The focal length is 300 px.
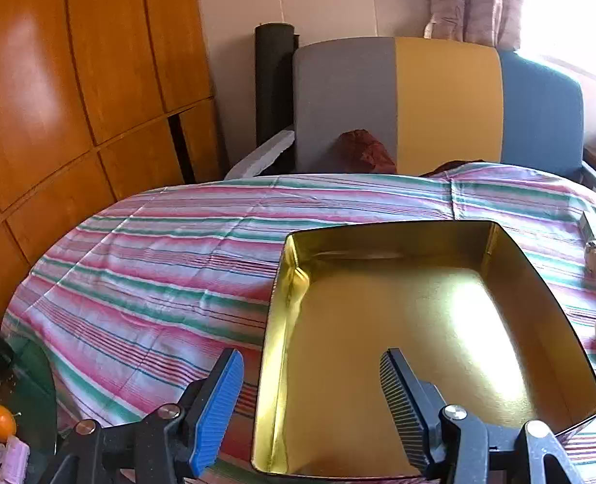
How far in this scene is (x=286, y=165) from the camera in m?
1.15

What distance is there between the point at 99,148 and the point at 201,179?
0.56 meters

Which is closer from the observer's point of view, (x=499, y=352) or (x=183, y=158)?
(x=499, y=352)

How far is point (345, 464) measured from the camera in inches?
7.05

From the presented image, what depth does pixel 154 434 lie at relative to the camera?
60mm

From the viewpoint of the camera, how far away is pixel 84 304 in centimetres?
39.1

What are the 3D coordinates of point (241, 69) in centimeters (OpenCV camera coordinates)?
(-27.7, -84.6, 126.4)

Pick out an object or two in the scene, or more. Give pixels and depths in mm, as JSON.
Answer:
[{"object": "shallow gold-coloured rectangular metal tin", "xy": [513, 295], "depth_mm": 281}]

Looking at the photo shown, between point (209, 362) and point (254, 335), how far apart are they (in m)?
0.06

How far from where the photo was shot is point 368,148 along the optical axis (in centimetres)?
94.0

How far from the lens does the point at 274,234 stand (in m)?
0.47

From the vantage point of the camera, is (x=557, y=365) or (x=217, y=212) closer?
(x=557, y=365)

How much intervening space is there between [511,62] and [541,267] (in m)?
0.88

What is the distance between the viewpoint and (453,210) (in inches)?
18.11

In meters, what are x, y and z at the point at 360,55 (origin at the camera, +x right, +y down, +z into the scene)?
(0.213, -0.676, 0.903)

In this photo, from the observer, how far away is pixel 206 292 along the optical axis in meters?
0.38

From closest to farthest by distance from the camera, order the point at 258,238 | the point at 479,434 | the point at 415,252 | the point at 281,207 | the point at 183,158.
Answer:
the point at 479,434
the point at 415,252
the point at 258,238
the point at 281,207
the point at 183,158

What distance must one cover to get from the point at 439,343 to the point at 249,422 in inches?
7.63
